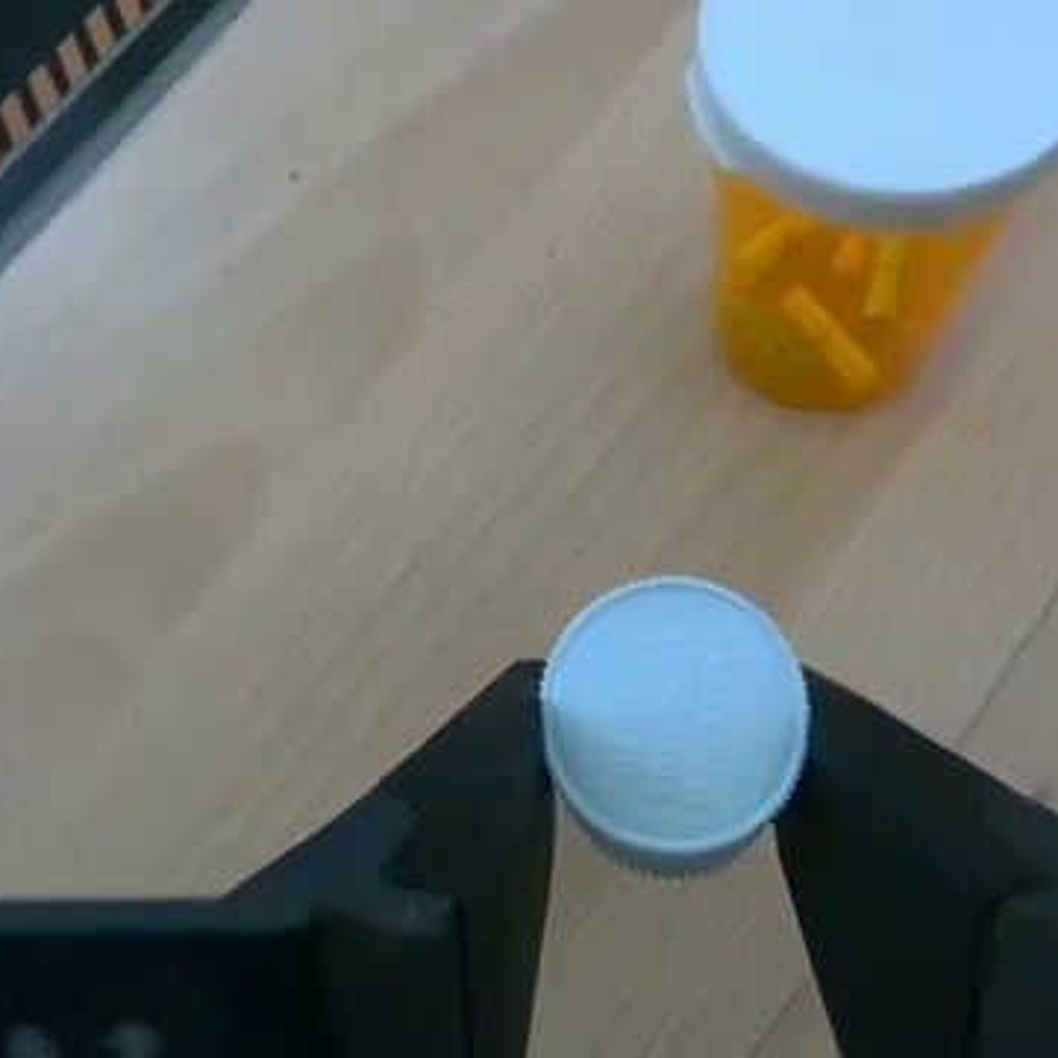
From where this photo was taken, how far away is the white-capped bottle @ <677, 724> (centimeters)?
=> I'd say 8.8 centimeters.
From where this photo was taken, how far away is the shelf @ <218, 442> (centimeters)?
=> I'd say 17.4 centimeters.
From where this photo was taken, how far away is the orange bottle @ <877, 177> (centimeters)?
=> I'd say 9.5 centimeters.
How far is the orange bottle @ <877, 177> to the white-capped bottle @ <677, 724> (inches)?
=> Roughly 2.3 inches in a straight line.
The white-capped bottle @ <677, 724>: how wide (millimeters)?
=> Around 26 millimeters, I'd say.
